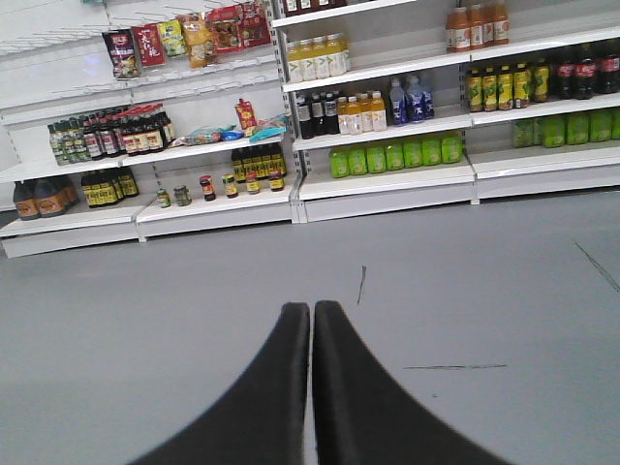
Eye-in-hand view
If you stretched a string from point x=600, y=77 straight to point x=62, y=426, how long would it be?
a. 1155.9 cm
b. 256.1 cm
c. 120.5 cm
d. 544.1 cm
b
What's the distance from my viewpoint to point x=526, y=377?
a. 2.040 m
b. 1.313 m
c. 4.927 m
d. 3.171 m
b
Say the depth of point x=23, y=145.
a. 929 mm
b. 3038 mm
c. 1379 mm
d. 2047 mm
b
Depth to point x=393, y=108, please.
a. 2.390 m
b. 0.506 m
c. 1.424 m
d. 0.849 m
a
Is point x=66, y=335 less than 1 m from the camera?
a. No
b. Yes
a
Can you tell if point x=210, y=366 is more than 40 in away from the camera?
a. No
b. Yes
b
